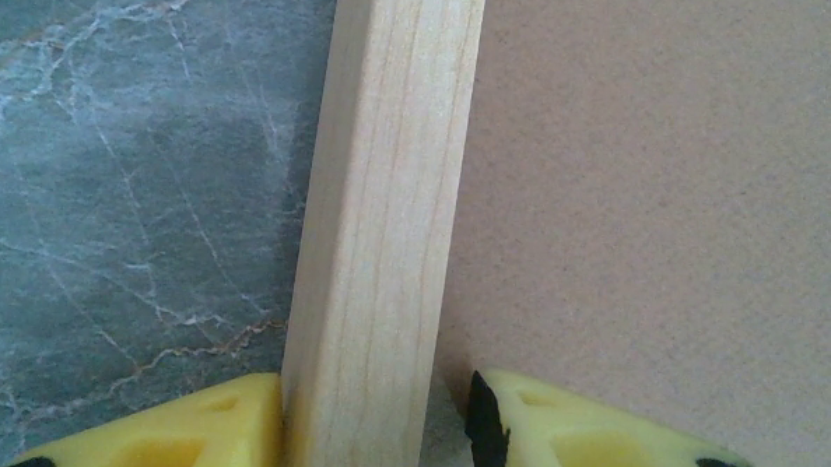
What's the fingertip-to-target distance if the target is the backing board near (649, 181)?
around 8.1 centimetres

